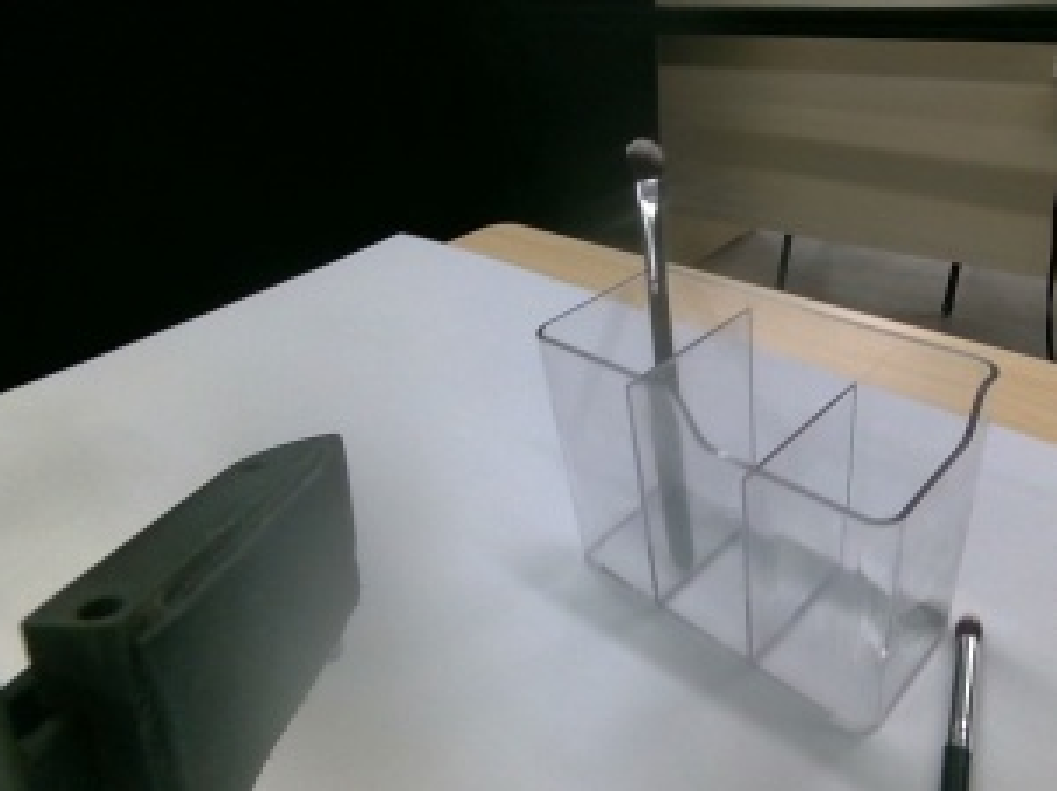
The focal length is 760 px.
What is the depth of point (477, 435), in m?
0.378
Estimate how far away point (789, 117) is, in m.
1.506
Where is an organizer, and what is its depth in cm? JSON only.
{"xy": [775, 456], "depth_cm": 21.3}
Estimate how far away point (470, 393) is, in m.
0.412
